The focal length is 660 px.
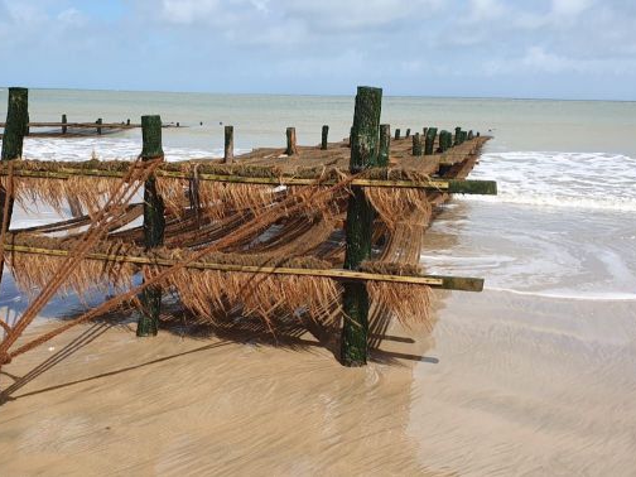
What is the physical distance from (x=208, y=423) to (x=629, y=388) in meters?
2.87

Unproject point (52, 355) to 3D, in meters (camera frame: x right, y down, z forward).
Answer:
(-1.94, 0.85, 4.67)

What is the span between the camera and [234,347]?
4996mm

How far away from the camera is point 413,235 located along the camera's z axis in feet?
22.1

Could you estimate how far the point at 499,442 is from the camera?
3.88 meters

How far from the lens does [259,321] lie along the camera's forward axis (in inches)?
214

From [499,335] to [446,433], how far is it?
5.96ft

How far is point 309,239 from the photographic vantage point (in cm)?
619

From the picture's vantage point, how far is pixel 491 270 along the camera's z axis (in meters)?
7.61

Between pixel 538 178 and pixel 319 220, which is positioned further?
pixel 538 178

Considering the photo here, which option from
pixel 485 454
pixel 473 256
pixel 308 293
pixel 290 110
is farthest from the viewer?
pixel 290 110

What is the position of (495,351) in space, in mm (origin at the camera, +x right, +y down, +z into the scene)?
(1344, 864, 5229)

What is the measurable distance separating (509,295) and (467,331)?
1.20 m

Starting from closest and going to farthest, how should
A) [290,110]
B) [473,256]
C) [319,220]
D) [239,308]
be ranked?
[239,308], [319,220], [473,256], [290,110]

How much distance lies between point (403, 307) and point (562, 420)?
115 cm

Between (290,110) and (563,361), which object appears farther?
(290,110)

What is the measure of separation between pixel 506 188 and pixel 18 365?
12.2 m

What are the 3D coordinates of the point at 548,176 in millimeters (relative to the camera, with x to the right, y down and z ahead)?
(5841, -1597, 17620)

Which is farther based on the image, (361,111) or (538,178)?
(538,178)

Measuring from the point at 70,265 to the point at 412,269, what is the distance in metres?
2.32

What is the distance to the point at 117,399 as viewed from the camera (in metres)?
4.04

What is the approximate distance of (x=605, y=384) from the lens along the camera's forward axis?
4750mm

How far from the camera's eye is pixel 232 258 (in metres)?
4.49
